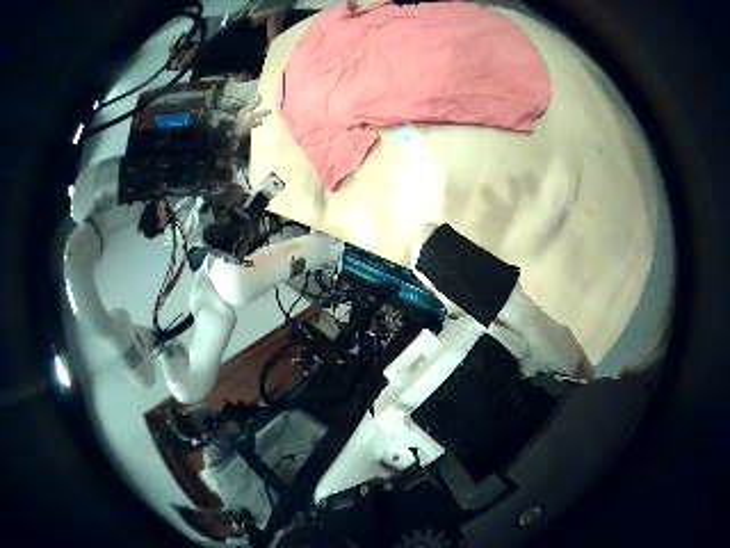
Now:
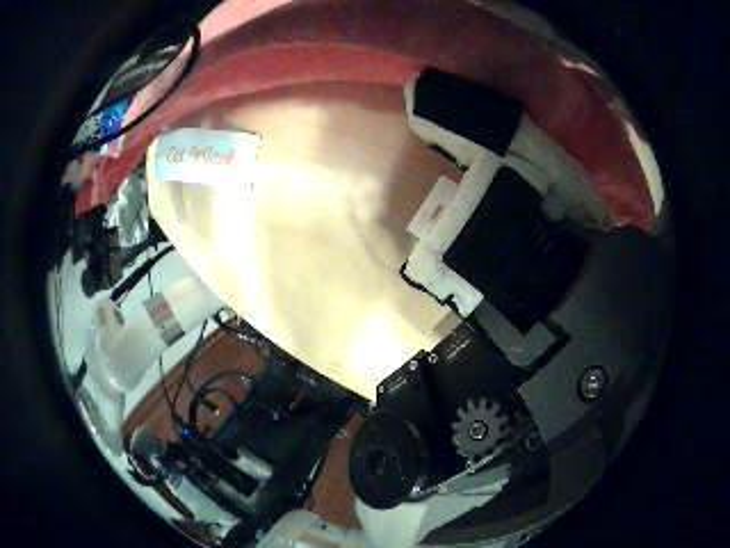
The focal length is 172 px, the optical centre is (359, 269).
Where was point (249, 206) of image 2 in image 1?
[393, 170]
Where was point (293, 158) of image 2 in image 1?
[417, 151]
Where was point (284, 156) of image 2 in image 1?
[412, 150]
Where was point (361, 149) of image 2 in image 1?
[441, 147]
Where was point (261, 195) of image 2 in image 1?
[400, 165]
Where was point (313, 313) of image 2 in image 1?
[422, 216]
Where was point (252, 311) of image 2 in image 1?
[376, 235]
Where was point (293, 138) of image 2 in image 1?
[416, 144]
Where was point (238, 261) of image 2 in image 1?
[377, 201]
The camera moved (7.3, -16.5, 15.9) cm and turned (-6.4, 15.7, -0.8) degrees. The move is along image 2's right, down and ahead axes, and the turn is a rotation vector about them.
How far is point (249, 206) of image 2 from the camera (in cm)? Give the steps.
Match in image 1: (393, 170)
Lens distortion: too large to triangulate
Depth by eye ≈ 11.4 cm
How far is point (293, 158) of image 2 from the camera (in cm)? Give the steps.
Match in image 1: (417, 151)
Lens distortion: too large to triangulate
Depth by eye ≈ 8.6 cm
